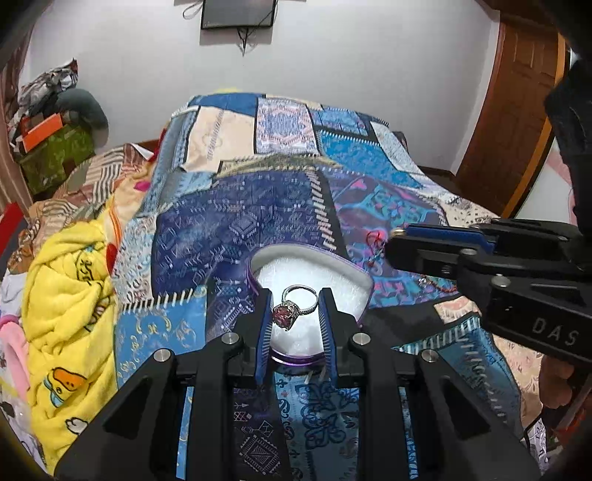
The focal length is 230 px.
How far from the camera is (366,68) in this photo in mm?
1129

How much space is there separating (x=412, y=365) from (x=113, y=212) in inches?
18.01

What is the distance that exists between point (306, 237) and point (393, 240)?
0.13 meters

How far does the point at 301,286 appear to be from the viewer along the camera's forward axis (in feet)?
0.54

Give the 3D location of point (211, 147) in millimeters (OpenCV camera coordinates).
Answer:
(-199, -213, 473)

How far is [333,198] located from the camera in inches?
11.12

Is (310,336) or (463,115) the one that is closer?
(310,336)

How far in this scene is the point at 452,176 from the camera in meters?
1.85

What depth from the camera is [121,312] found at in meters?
0.20

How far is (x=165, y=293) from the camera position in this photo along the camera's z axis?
19.4 centimetres

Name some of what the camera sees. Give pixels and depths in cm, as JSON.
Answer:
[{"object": "red stone", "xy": [283, 316], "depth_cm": 12.3}, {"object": "white-lined box", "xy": [355, 274], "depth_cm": 17.9}]

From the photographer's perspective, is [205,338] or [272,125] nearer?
[205,338]

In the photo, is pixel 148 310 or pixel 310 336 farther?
pixel 148 310

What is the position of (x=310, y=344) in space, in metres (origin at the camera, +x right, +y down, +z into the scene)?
(0.009, 0.070, 0.138)

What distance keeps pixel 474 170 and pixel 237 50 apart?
6.939 ft

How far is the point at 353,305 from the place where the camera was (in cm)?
16.1

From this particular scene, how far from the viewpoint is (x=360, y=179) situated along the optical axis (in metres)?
0.32

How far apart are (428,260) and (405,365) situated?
0.176 feet
